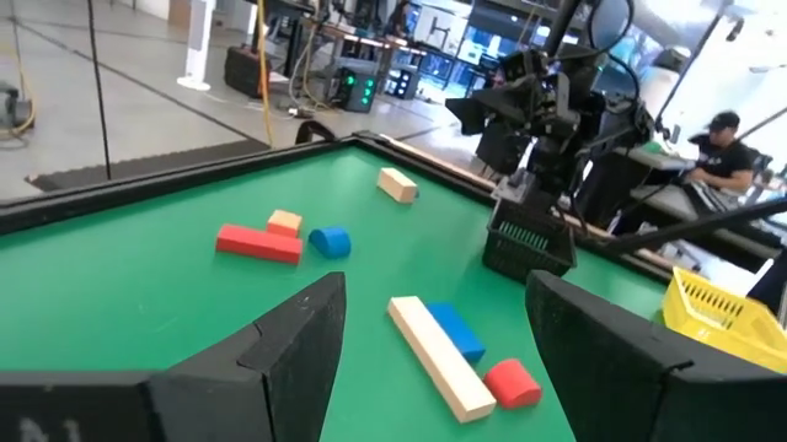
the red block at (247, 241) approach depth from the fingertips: 9 in
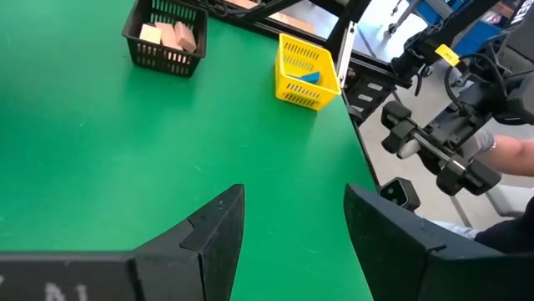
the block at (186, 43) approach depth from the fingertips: 15 in
